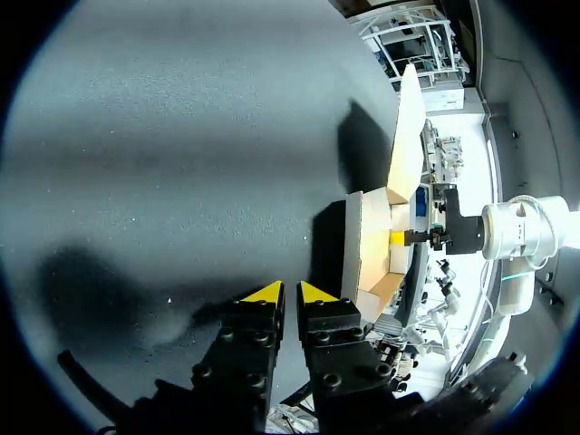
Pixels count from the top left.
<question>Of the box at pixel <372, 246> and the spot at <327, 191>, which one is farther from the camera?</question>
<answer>the box at pixel <372, 246></answer>
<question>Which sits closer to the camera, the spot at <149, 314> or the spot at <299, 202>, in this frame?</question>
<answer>the spot at <149, 314></answer>
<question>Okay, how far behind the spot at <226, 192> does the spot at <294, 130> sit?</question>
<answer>3.8cm</answer>
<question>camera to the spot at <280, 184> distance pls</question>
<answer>12.7cm</answer>
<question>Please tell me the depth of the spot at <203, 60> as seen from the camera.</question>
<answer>7.9cm</answer>
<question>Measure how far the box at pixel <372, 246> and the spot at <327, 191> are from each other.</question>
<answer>13.7cm</answer>
